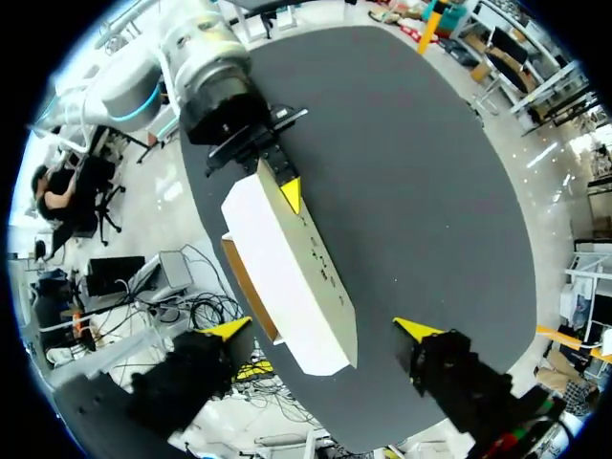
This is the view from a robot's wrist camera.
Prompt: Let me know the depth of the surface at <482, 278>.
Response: around 32.1 cm

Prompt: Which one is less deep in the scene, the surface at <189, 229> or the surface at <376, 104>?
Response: the surface at <376, 104>

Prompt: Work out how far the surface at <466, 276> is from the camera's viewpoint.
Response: around 32.3 cm

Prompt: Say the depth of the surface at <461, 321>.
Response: around 32.2 cm

